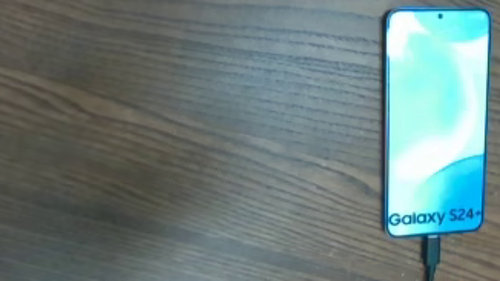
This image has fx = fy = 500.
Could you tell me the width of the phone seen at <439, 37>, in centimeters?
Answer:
7.3cm
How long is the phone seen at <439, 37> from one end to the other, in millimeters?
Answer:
156mm
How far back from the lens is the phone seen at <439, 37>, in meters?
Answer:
0.334m
